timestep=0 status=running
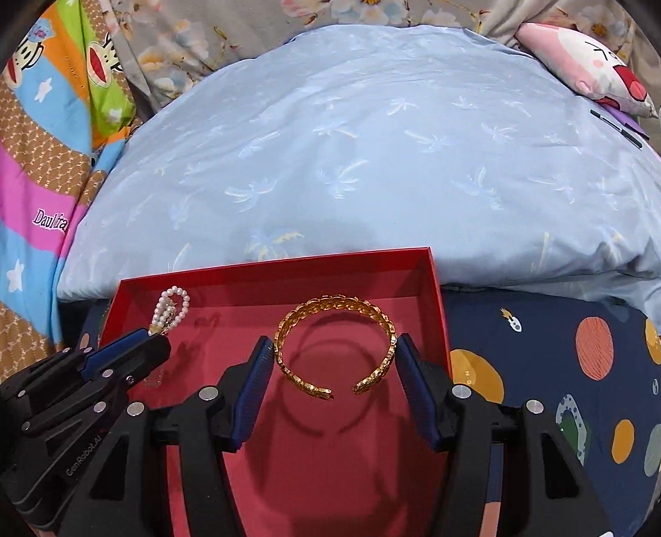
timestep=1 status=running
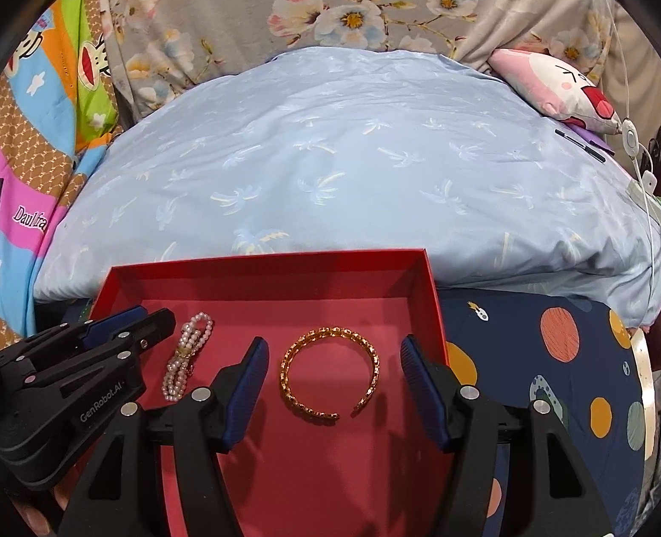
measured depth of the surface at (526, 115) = 38.6 cm
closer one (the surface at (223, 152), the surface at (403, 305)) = the surface at (403, 305)
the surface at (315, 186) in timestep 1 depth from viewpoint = 22.1 cm
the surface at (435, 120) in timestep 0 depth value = 22.9 cm
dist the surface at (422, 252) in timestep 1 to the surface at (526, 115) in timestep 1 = 55.6 cm
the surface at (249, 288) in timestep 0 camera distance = 16.6 cm
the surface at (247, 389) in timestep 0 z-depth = 7.8 cm
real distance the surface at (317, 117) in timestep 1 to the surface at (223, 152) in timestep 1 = 14.1 cm
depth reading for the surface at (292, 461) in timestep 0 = 12.2 cm
